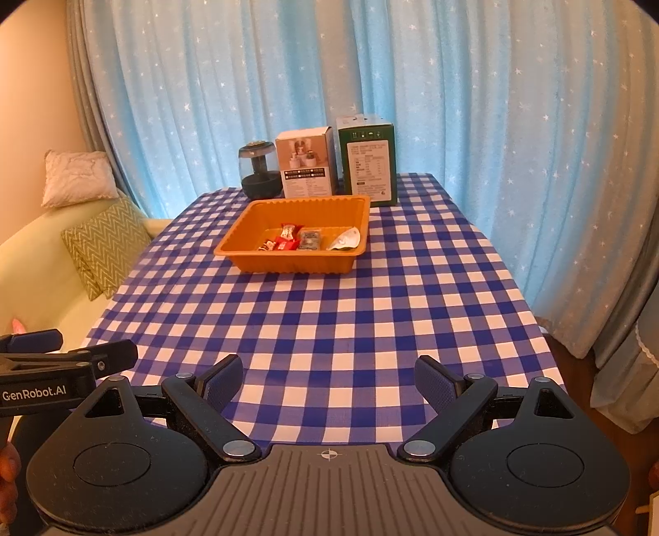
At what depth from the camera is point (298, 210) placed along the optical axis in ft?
2.23

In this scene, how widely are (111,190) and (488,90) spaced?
173.1 cm

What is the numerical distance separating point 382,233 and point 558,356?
3.964ft

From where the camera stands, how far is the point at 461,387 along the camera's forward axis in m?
0.09

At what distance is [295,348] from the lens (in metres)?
0.43

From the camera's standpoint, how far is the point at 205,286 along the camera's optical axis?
0.57 meters

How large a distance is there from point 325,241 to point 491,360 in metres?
0.41

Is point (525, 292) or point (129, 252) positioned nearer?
point (525, 292)

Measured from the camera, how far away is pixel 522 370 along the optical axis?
0.34m

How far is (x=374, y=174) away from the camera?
70.3 cm

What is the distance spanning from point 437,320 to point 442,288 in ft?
0.26

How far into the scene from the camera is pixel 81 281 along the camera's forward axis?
3.796ft

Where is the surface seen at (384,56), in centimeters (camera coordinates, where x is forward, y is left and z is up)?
(74.1, -17.0, 69.3)

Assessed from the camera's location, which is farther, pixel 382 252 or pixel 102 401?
pixel 382 252

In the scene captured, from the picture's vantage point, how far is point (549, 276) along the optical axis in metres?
1.08

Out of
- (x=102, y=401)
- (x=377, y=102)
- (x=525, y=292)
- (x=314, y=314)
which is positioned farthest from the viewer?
(x=525, y=292)

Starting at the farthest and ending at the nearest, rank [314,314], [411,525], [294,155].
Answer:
[294,155]
[314,314]
[411,525]

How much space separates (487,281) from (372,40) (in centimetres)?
77.3

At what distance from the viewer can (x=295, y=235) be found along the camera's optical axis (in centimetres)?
64.6

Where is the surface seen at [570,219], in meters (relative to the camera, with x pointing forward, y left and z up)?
(0.883, -0.919, 0.246)

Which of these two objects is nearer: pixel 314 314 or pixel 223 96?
pixel 314 314

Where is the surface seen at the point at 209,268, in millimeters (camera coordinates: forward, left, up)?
(622, 253, 34)

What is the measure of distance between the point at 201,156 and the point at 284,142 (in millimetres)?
665
